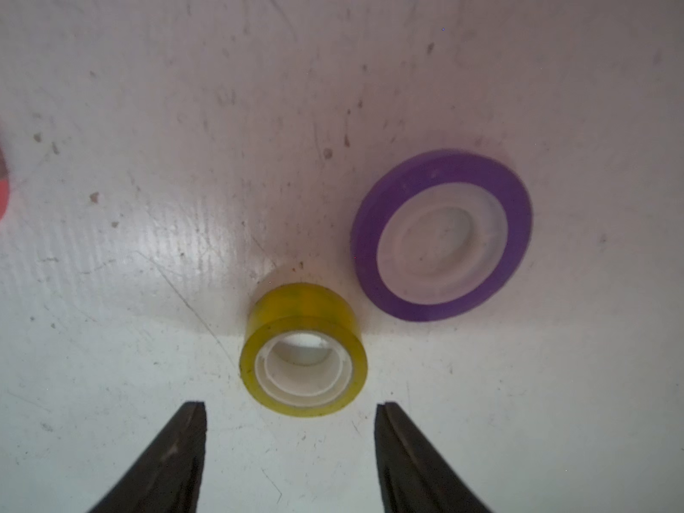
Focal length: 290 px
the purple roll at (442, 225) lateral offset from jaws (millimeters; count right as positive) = 47
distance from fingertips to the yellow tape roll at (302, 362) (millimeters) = 30
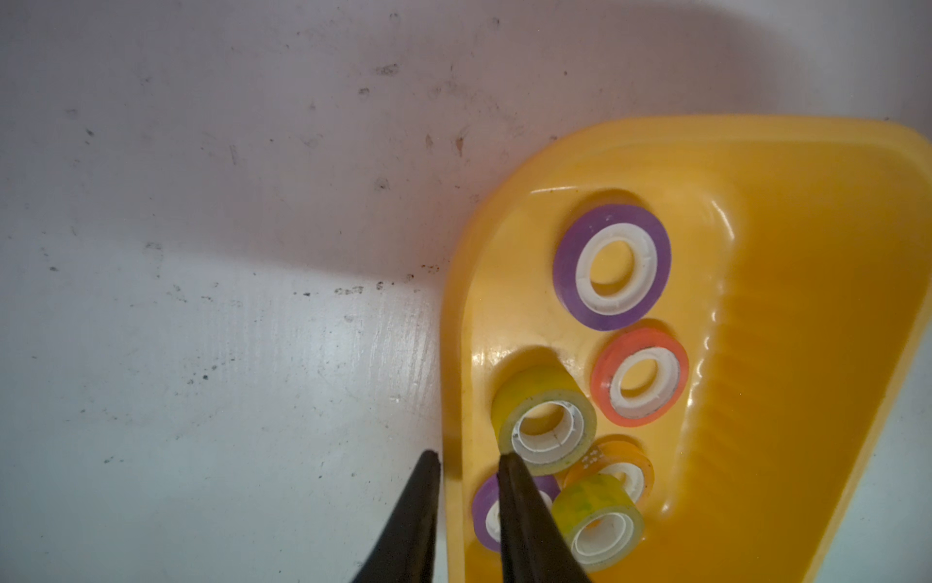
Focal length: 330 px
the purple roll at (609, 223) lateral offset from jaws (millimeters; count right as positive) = 61
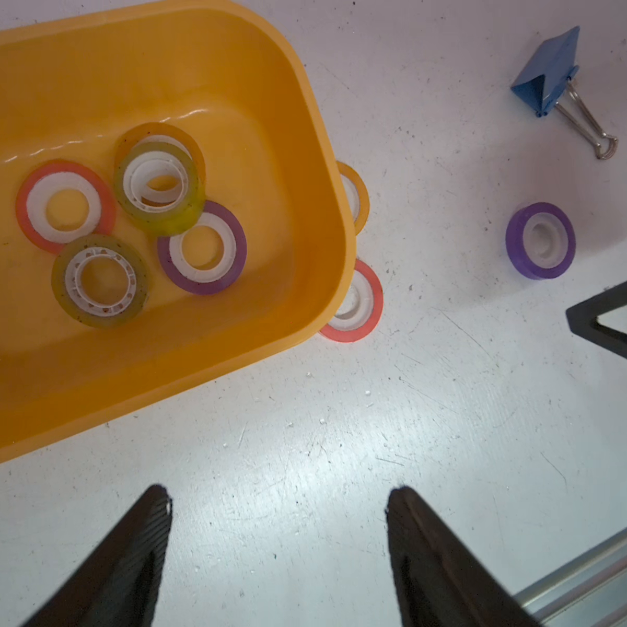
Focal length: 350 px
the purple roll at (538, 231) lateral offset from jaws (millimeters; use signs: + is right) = 197
